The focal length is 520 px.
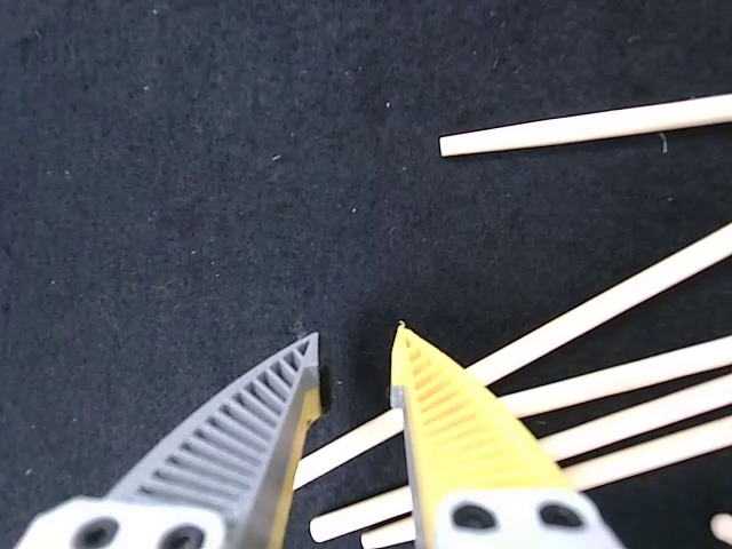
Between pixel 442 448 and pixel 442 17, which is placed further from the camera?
pixel 442 17

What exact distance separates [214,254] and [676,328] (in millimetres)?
116

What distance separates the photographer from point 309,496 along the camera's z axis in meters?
0.138

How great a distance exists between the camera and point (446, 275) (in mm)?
131

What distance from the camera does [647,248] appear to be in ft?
0.403

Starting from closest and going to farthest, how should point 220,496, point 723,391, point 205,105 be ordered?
point 220,496 → point 723,391 → point 205,105

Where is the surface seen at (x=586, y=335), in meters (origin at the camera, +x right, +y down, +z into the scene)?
(0.056, 0.016, 0.125)

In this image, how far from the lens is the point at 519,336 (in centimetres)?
12.8

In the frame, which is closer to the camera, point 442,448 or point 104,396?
point 442,448

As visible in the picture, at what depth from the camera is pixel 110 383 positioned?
0.484ft

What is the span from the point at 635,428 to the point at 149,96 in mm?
151

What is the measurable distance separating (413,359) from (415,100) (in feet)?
0.215

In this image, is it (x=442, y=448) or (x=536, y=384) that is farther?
(x=536, y=384)

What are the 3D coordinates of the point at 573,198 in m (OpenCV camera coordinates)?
(0.053, -0.017, 0.126)

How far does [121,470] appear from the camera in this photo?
0.147 metres

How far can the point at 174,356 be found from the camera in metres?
0.144

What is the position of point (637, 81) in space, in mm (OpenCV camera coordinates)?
(67, -44, 123)

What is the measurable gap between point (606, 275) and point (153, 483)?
106 mm

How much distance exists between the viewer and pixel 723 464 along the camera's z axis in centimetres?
11.9

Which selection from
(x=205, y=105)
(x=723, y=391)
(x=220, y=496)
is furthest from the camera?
(x=205, y=105)

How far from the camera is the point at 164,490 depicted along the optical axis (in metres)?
0.079

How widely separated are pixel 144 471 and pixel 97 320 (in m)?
0.079

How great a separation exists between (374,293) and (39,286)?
0.098m
